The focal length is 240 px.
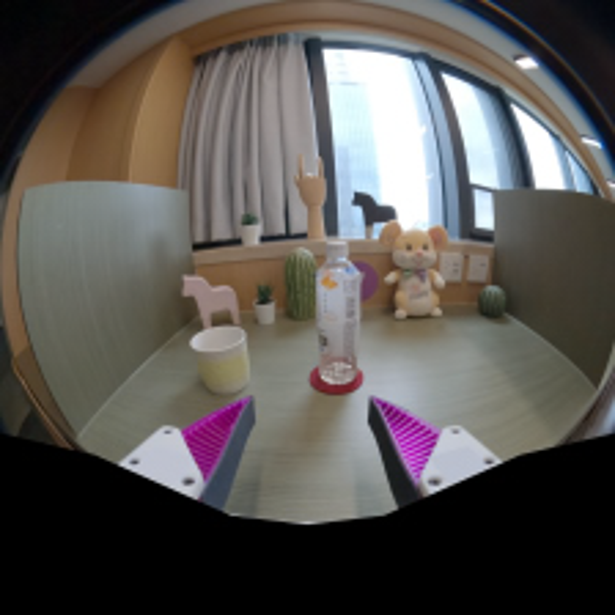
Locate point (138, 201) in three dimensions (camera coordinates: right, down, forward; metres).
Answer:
(-0.377, -0.233, 0.393)

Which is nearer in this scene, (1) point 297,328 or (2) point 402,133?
(1) point 297,328

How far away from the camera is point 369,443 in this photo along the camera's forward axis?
0.829 ft

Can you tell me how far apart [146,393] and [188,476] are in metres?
0.38

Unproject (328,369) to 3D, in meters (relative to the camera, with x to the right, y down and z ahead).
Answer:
(0.031, 0.097, 0.363)

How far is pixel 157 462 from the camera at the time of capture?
0.07m

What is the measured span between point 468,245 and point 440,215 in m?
0.75

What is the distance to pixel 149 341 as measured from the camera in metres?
0.47

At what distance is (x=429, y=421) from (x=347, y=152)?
1278 millimetres

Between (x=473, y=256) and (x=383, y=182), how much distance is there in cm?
74.4

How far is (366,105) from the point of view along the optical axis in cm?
97.8

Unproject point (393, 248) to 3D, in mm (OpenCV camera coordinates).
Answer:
(226, -153, 593)

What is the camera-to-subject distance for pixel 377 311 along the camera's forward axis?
681 mm

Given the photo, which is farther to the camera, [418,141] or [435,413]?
[418,141]

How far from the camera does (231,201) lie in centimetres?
87.5

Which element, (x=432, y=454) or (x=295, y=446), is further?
(x=295, y=446)

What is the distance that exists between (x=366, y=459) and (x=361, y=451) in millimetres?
15

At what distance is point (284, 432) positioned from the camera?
28.2 centimetres

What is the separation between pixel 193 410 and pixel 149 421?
0.263 ft

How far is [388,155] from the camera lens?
1091 millimetres

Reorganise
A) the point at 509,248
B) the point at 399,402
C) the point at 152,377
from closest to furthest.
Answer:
the point at 399,402 → the point at 152,377 → the point at 509,248

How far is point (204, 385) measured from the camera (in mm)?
376

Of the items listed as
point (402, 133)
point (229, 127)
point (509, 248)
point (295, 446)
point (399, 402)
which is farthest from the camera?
point (402, 133)
